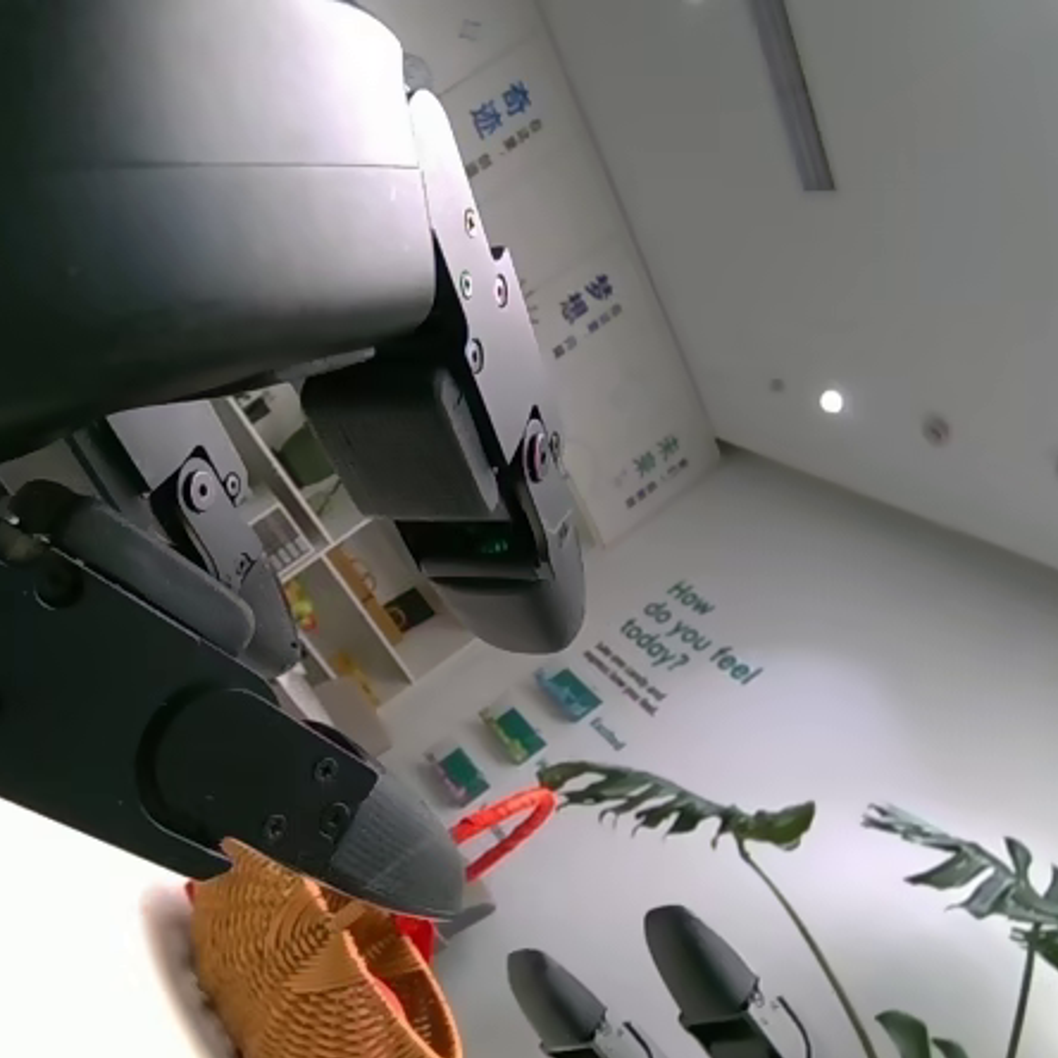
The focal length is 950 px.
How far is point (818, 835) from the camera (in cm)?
286.0
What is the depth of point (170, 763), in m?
0.103
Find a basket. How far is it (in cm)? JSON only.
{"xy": [322, 1004], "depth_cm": 45.5}
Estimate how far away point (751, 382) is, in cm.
381.1
